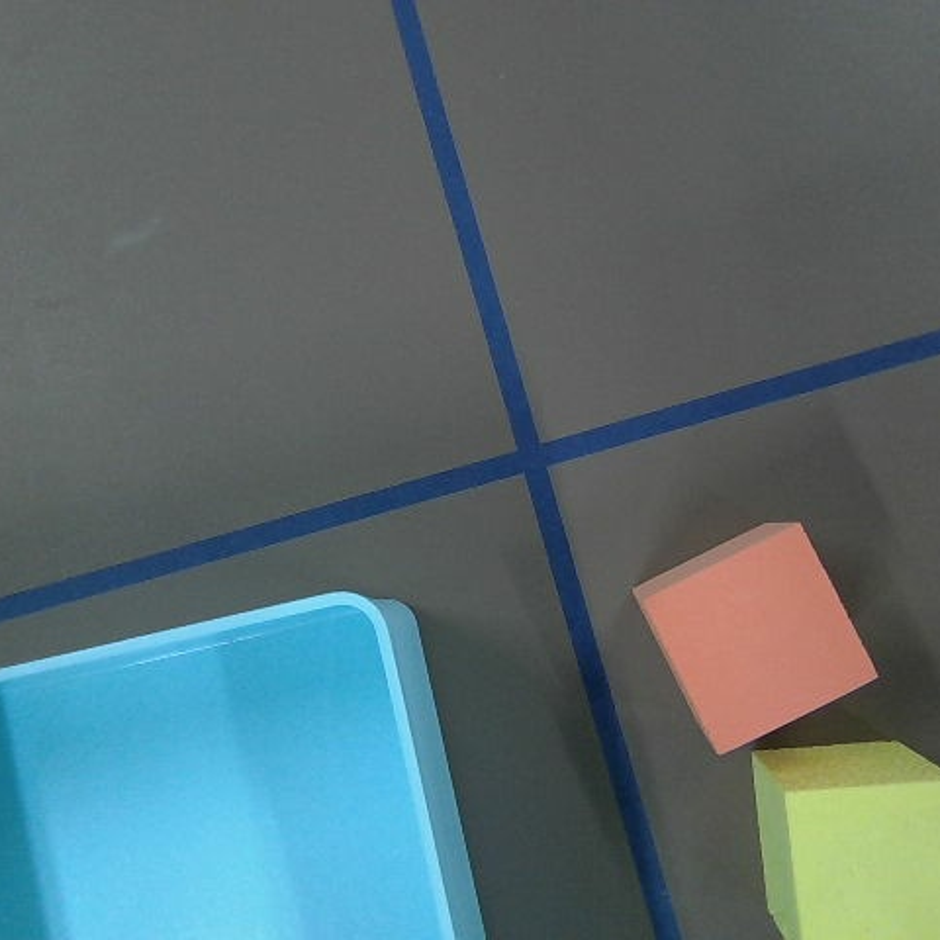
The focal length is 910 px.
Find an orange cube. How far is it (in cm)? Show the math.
Location: (747, 617)
Edge pixels: (674, 673), (835, 593)
Apparent size = sqrt((835 - 674)^2 + (673 - 593)^2) = 180 px
Physical size ≈ 6.3 cm
Depth = focal length * physical size / apparent size = 910 * 6.3 / 180 = 31.9 cm
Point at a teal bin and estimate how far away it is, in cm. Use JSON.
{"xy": [234, 778], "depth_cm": 37.9}
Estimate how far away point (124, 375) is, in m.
0.39
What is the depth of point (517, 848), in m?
0.38
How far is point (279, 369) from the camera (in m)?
0.39
